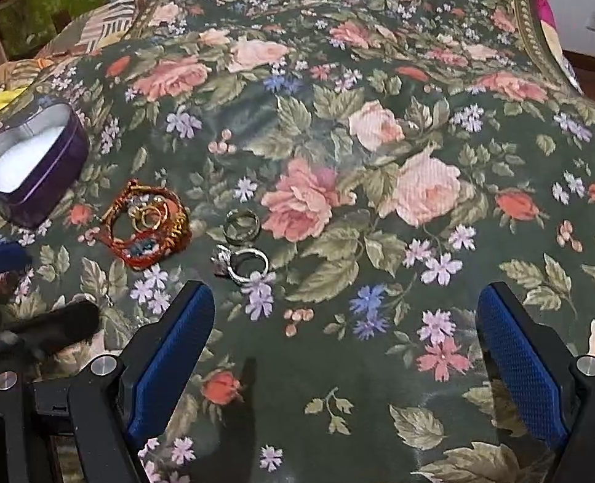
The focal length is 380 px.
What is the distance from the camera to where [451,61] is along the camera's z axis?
1.416ft

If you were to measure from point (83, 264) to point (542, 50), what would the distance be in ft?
2.249

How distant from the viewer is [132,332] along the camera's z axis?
178 mm

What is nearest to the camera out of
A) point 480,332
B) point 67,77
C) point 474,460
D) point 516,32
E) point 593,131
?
point 474,460

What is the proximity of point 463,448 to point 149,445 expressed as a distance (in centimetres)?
12.5

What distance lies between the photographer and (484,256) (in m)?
0.132

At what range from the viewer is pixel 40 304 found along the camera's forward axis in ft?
0.616

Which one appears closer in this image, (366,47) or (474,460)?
(474,460)

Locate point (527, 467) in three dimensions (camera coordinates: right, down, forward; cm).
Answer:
(6.4, 7.1, 8.3)

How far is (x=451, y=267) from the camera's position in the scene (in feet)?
0.446

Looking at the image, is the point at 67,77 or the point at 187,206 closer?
the point at 187,206

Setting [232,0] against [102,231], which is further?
[232,0]

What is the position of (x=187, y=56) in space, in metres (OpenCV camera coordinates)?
(-0.096, -0.151, 0.284)

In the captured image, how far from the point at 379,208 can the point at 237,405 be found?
0.111 meters

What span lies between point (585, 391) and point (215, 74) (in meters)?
0.289

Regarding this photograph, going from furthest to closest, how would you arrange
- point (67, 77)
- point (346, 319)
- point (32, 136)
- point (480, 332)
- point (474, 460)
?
point (67, 77) > point (32, 136) > point (346, 319) > point (480, 332) > point (474, 460)

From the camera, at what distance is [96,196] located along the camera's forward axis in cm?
23.8

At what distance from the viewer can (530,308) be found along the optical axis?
4.31 inches

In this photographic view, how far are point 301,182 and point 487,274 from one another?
0.123m

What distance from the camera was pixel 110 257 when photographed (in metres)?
0.203

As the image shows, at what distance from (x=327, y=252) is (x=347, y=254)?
11mm

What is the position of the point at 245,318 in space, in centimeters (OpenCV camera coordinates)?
(-2.5, 3.6, 17.7)

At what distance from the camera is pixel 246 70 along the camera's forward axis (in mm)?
267
